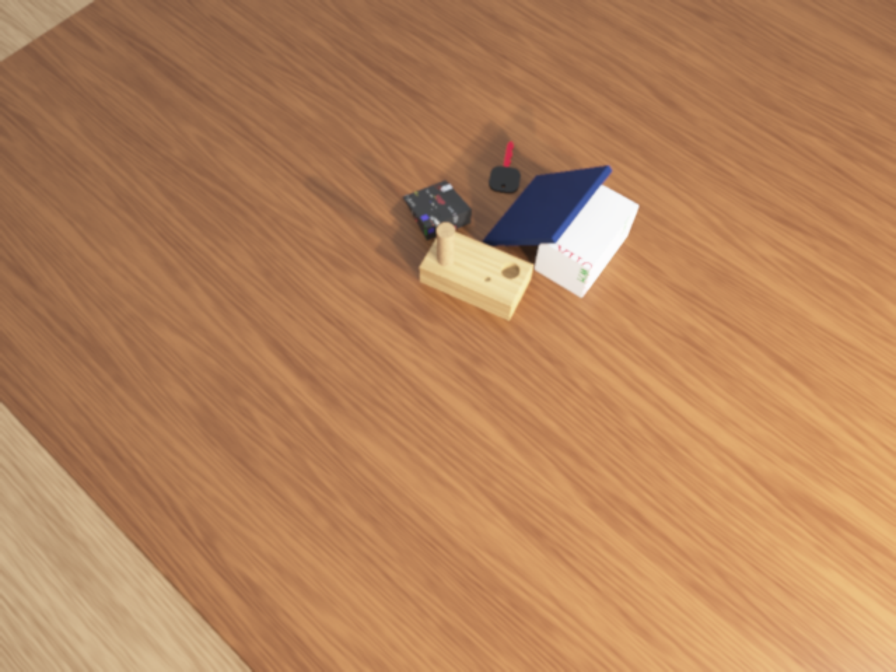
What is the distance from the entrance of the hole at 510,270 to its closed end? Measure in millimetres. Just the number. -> 9
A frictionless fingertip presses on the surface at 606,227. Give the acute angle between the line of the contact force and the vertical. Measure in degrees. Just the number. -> 0
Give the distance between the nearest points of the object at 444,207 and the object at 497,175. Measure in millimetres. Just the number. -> 32
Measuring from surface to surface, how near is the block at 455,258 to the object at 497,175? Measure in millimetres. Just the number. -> 68
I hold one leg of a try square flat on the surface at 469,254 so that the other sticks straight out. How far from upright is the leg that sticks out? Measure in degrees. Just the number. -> 0
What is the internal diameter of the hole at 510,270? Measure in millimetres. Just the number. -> 16
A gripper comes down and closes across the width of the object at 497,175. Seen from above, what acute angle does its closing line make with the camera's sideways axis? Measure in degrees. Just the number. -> 9
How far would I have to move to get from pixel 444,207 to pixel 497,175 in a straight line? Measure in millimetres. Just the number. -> 65
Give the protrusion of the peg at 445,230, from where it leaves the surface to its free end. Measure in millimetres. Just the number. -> 42
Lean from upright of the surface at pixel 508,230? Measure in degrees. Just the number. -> 46
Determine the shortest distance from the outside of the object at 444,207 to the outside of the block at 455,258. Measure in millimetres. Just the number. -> 8
